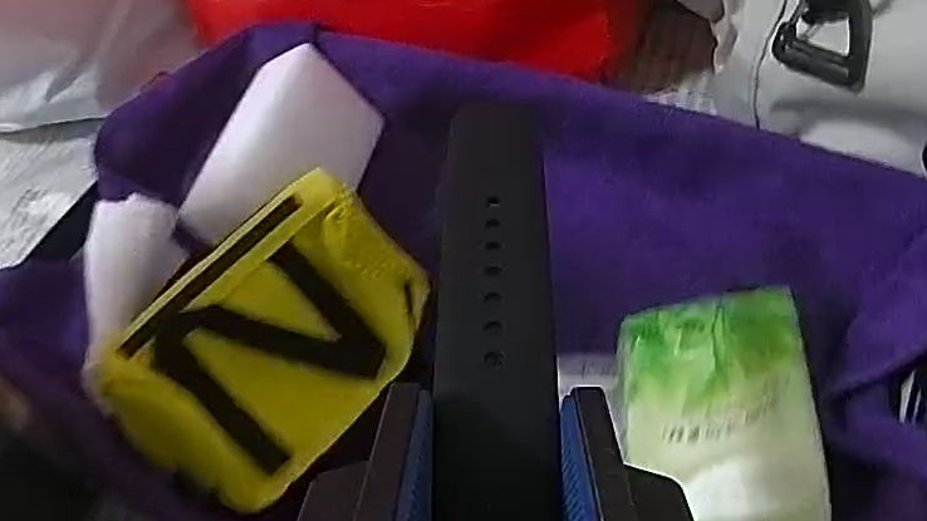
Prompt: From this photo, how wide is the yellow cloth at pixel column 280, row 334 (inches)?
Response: 2.8in

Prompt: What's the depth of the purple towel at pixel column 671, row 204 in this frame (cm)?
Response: 28.6cm

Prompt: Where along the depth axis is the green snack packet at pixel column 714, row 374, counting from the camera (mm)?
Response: 207mm

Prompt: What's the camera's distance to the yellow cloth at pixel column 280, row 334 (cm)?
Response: 23.6cm

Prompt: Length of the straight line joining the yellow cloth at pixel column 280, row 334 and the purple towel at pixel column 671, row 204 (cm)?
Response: 14.9cm

